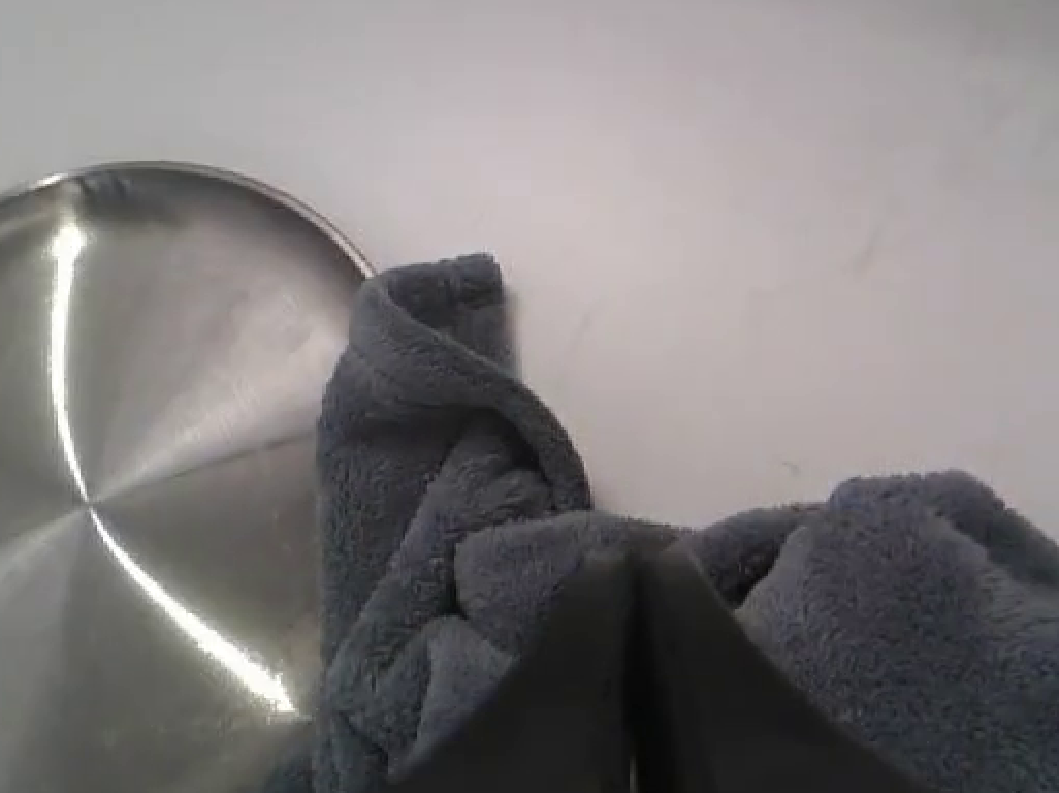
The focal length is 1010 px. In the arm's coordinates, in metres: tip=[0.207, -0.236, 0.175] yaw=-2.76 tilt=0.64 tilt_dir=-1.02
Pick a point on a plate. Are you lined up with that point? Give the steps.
Plate: pixel (114, 486)
Spot straight below the gripper: (712, 679)
Gap right in the image: about -0.211 m
Gap up in the image: about 0.066 m
Image right, in the arm's axes = (cos(yaw), sin(yaw)) = (cos(-2.76), sin(-2.76)) = (-0.928, -0.372)
Image up, in the arm's axes = (-sin(yaw), cos(yaw)) = (0.372, -0.928)
Move = gap right * image right + gap up * image up = -0.211 * (-0.928, -0.372) + 0.066 * (0.372, -0.928) = (0.220, 0.017) m
Goal = tip + move = (0.207, -0.236) + (0.220, 0.017) = (0.427, -0.219) m
Distance to move = sqrt(0.220^2 + 0.017^2) = 0.221 m
Lined up (within 0.02 m)? 0.221 >= 0.02, so no
